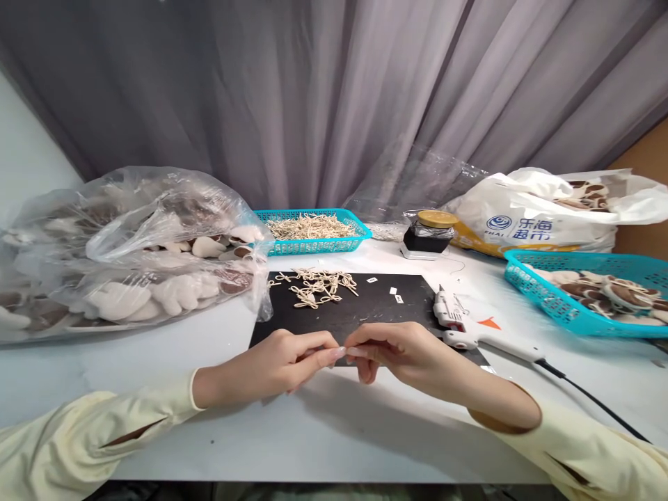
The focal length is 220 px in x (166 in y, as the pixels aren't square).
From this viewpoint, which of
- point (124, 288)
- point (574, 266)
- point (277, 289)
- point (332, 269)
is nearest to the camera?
point (124, 288)

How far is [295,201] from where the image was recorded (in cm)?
62.8

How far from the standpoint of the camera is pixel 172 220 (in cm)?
34.9

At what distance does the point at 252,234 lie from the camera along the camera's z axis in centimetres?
38.7

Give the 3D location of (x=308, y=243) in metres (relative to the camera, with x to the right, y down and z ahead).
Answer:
(-0.054, -0.020, 0.464)

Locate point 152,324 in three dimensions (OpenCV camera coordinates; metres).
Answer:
(-0.240, 0.131, 0.269)

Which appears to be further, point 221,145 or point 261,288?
point 221,145

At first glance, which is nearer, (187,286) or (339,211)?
(187,286)

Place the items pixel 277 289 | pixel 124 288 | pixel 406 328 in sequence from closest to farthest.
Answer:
1. pixel 406 328
2. pixel 124 288
3. pixel 277 289

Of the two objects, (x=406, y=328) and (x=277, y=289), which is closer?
(x=406, y=328)

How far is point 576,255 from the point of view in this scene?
483 mm

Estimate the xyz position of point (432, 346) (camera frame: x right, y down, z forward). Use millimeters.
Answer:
(79, 103, 188)

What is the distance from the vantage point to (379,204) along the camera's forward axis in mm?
625

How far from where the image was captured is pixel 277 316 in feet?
1.065

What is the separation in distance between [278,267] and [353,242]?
0.568 feet

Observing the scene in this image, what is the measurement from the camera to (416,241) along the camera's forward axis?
1.589 ft

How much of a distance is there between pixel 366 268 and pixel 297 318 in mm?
193

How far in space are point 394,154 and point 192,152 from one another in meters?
0.483

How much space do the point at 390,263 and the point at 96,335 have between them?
488mm

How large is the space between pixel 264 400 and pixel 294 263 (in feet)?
0.918

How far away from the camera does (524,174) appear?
0.409 meters

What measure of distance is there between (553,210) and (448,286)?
0.228 m

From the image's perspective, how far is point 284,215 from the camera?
1.949 feet
